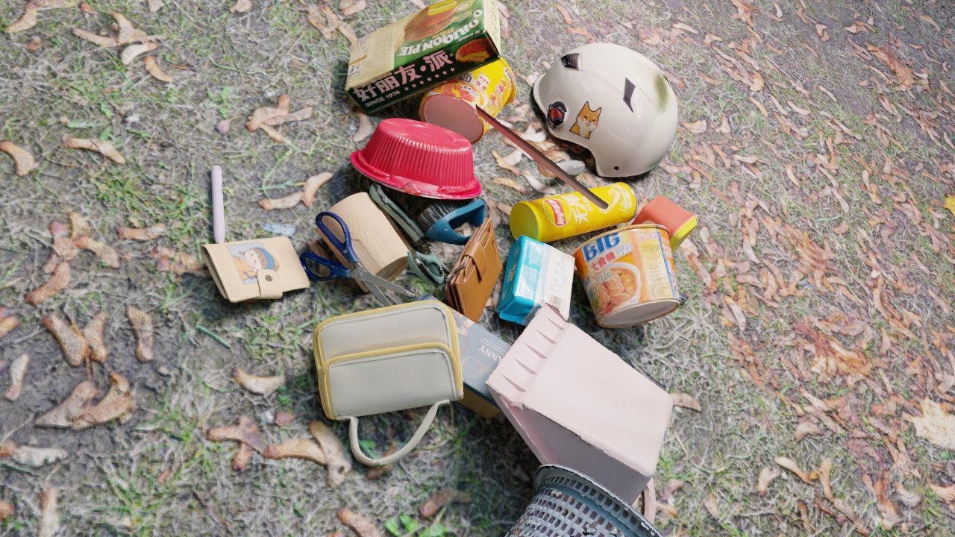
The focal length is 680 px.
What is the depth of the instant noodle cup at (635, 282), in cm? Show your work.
Opposite edges: (576, 273), (672, 249)
Real span: about 14.3 cm
Span in the image = sqrt((672 - 576)^2 + (273 - 249)^2) = 99 px
Distance = focal length * real span / span in the image = 680 * 14.3 / 99 = 98.2 cm
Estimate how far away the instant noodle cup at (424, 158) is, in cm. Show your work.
Opposite edges: (349, 158), (481, 187)
Real span: about 19.1 cm
Span in the image = sqrt((481 - 349)^2 + (187 - 158)^2) = 135 px
Distance = focal length * real span / span in the image = 680 * 19.1 / 135 = 96.2 cm
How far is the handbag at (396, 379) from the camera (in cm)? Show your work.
Opposite edges: (388, 305), (387, 465)
Real span: about 18.2 cm
Span in the image = sqrt((388 - 387)^2 + (465 - 305)^2) = 160 px
Distance = focal length * real span / span in the image = 680 * 18.2 / 160 = 77.3 cm
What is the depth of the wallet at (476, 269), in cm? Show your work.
Opposite edges: (492, 220), (450, 306)
Real span: about 12.8 cm
Span in the image = sqrt((492 - 450)^2 + (306 - 220)^2) = 96 px
Distance = focal length * real span / span in the image = 680 * 12.8 / 96 = 90.7 cm
